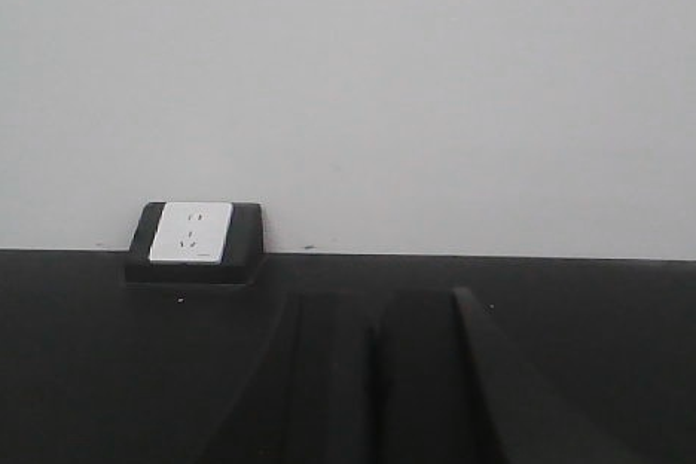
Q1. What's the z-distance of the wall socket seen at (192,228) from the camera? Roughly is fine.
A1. 87 cm

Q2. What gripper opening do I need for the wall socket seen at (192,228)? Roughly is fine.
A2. 8 cm

